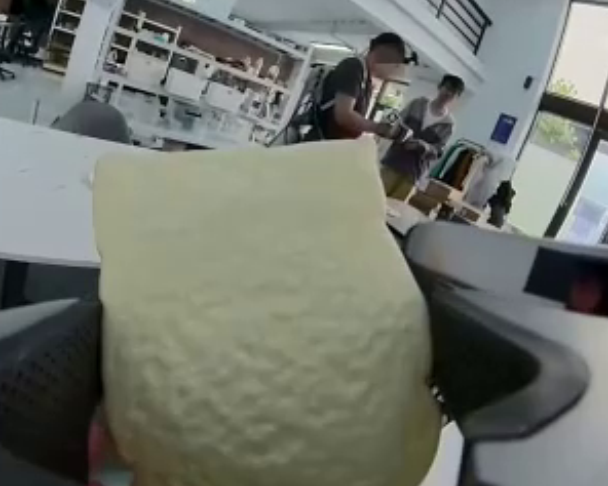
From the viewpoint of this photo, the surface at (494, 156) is 4.098m away.
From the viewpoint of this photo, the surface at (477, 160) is 4.167m away.
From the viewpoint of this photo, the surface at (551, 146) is 3.915m away.
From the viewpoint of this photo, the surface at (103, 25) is 1.669m away.
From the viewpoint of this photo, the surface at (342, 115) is 1.669m away.
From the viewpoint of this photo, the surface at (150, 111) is 2.602m away.
